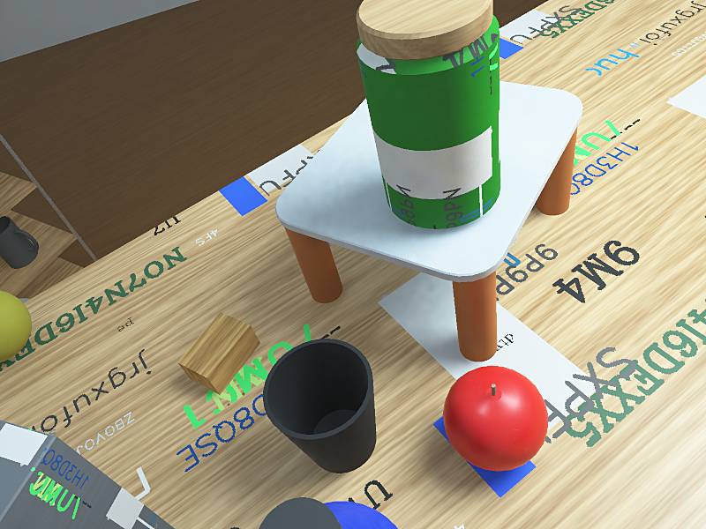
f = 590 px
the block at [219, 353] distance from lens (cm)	46
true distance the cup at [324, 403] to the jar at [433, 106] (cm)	23
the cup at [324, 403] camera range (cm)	43
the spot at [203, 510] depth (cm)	41
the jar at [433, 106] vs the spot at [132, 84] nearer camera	jar at [433, 106]
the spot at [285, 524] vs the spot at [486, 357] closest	spot at [285, 524]
